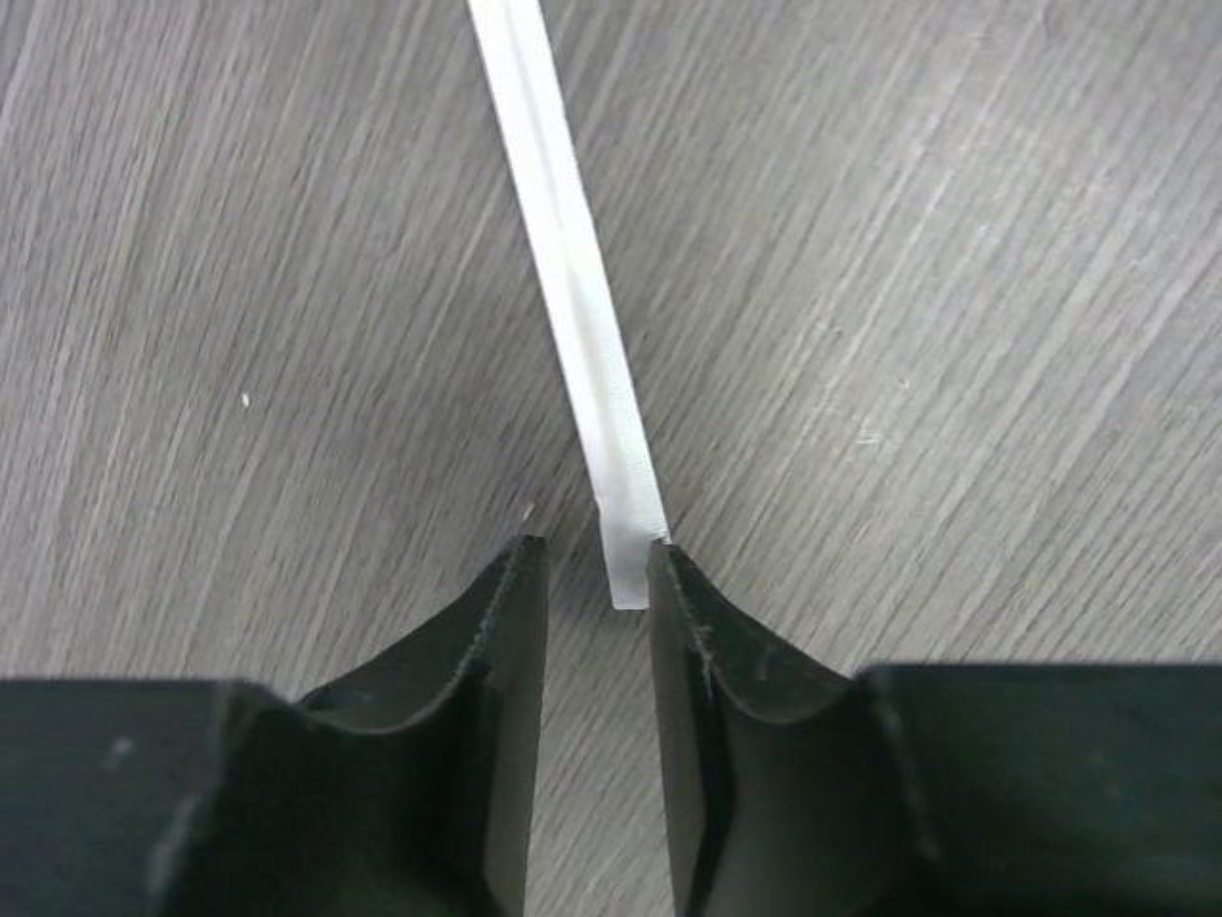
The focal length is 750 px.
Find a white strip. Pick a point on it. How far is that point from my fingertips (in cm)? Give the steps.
Where the fingertips would meet: at (595, 554), depth: about 14.9 cm
White strip: at (510, 29), depth: about 13.2 cm
Forward = object depth - fingertip depth = 13.2 - 14.9 = -1.7 cm
Right of the fingertips: about -1.5 cm
Down from the fingertips: about -9.5 cm
Total distance = sqrt(forward^2 + right^2 + down^2) = sqrt((-1.7)^2 + (-1.5)^2 + (-9.5)^2) = 9.8 cm
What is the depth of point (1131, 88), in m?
0.122
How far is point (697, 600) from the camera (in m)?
0.106
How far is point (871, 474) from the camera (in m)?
0.143
